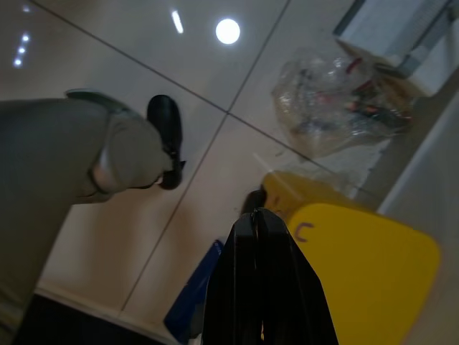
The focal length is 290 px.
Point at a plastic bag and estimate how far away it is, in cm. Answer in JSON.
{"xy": [333, 106], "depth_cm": 58.1}
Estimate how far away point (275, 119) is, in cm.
63.5
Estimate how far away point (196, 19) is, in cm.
58.7
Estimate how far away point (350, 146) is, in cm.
61.1
